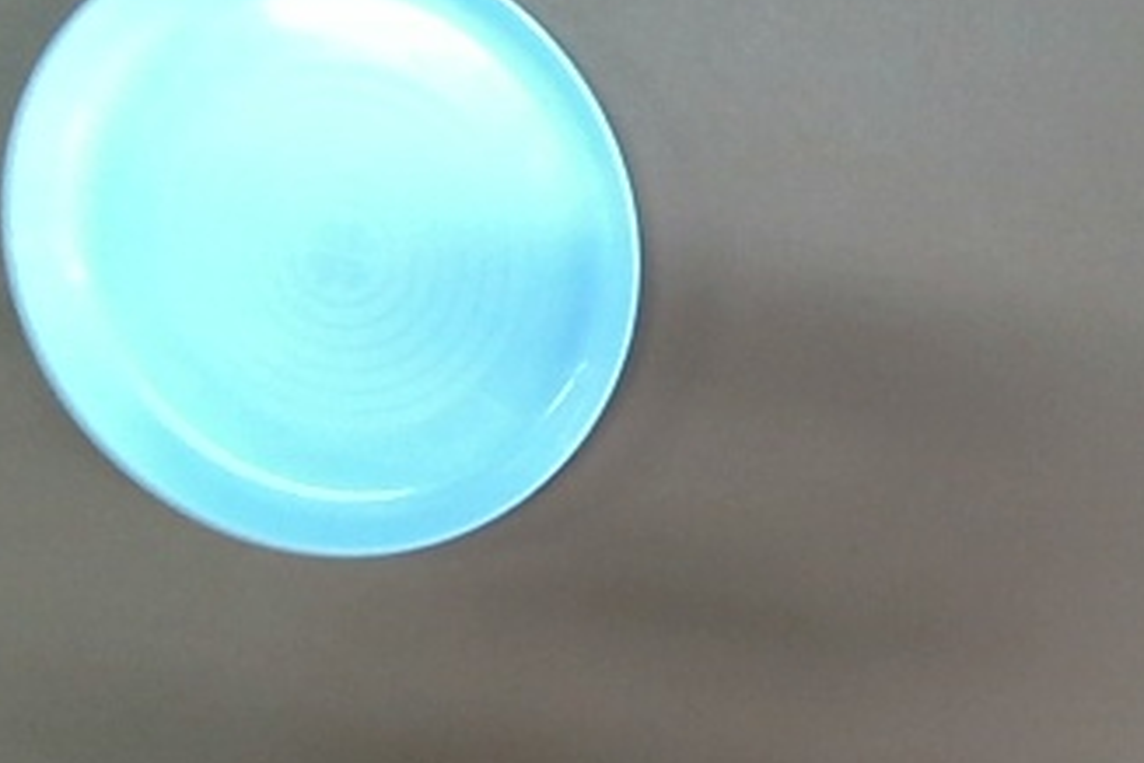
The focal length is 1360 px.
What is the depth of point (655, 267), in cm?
42.0
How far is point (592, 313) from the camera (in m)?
0.42
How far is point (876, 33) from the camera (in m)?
0.40
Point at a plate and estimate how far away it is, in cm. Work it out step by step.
Position in the image: (320, 211)
Edge pixels: (5, 238), (638, 238)
Apparent size = 638 − 5 = 633 px
Actual size ≈ 18.7 cm
Depth = focal length × actual size ÷ apparent size = 1360 × 18.7 ÷ 633 = 40.2 cm
